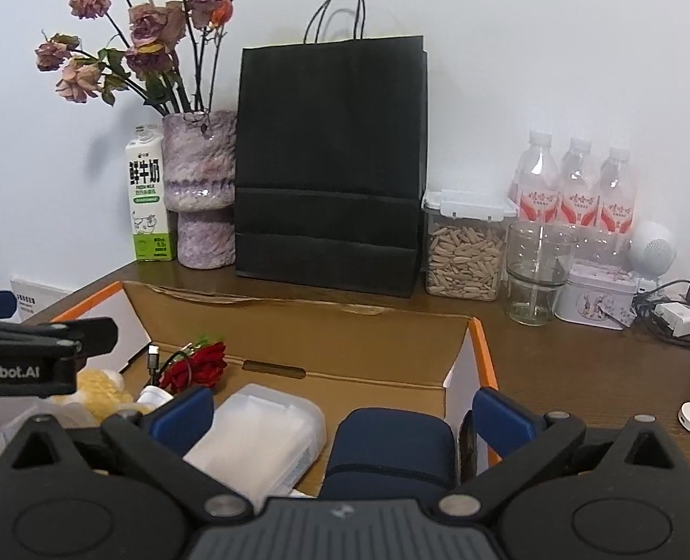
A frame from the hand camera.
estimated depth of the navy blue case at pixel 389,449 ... 0.199 meters
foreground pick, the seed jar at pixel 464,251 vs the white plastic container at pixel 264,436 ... the white plastic container
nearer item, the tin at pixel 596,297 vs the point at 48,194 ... the tin at pixel 596,297
